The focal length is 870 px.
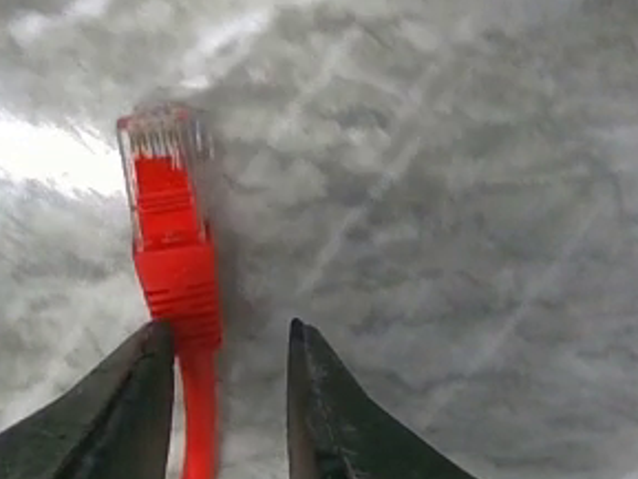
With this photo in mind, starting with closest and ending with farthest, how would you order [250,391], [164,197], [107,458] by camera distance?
[107,458]
[164,197]
[250,391]

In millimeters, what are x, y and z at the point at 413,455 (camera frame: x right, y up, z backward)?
(10, -22, -90)

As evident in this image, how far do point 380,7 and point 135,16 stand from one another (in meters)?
0.039

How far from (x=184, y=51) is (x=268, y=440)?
0.246 feet

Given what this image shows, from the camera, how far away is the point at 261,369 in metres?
0.162

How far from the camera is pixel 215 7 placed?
13.9 centimetres

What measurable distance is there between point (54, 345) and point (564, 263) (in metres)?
0.094

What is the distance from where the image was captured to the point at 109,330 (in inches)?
6.28

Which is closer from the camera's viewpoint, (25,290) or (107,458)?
(107,458)

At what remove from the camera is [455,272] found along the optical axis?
15.4 cm

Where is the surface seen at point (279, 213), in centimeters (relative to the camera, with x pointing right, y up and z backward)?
(-0.7, 0.5, -15.1)

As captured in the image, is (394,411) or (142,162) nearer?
(142,162)

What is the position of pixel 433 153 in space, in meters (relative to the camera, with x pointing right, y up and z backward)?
(0.019, 0.014, -0.147)

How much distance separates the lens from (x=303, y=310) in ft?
0.516

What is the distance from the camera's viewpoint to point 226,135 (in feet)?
0.480

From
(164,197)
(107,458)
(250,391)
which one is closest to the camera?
(107,458)

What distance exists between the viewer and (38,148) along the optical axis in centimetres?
14.7

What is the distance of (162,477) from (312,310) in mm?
40

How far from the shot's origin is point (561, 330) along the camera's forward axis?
0.158 metres

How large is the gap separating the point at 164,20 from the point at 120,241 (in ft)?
0.130

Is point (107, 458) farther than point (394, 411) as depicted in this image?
No

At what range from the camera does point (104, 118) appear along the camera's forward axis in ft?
0.477
